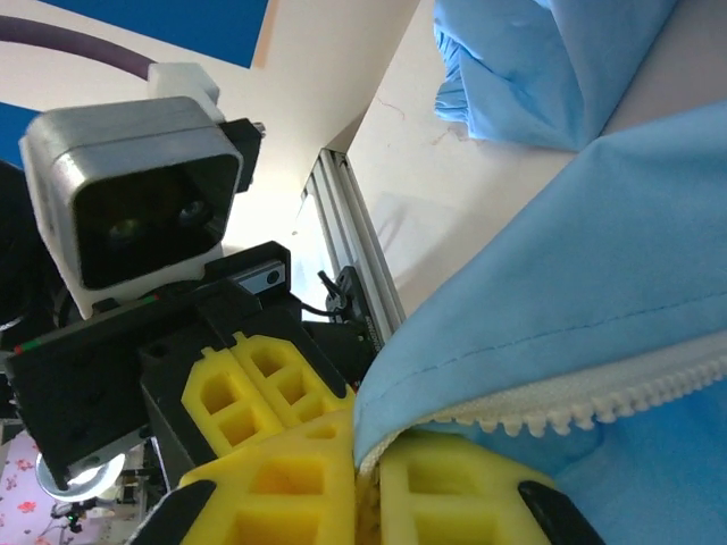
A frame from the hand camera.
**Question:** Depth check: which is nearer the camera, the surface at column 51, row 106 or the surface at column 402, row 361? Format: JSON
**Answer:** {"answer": "surface at column 402, row 361"}

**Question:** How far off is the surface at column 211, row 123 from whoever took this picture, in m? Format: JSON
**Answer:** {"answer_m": 0.116}

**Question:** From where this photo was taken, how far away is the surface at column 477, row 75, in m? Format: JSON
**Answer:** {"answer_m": 0.301}

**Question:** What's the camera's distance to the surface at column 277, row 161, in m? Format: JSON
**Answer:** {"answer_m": 0.634}

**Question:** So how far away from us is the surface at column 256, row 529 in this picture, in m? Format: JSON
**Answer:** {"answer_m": 0.060}

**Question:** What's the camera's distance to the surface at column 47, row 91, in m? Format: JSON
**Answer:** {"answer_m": 0.471}

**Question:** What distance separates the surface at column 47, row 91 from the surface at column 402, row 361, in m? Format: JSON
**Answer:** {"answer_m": 0.564}

